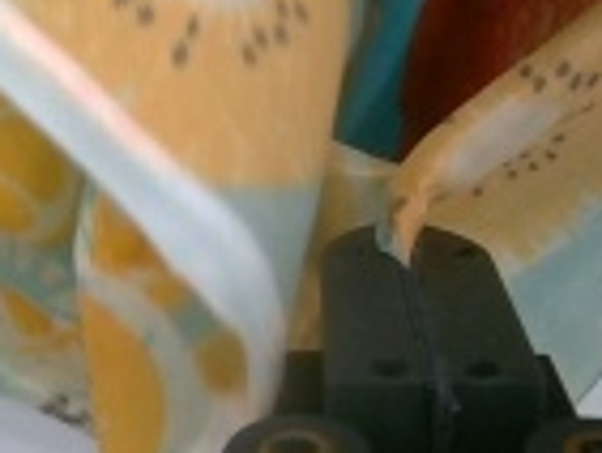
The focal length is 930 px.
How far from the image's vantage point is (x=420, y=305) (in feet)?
0.306

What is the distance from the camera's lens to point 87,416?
160 mm

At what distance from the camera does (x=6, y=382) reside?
6.28 inches

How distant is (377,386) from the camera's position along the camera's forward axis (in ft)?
0.262

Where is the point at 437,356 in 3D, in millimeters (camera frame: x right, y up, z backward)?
(12, -12, -83)

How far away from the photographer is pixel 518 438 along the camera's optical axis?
0.078 meters

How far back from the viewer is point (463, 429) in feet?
0.255

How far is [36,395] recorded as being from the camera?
0.160 metres

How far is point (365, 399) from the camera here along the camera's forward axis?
8.0cm

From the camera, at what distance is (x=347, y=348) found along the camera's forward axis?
86 mm
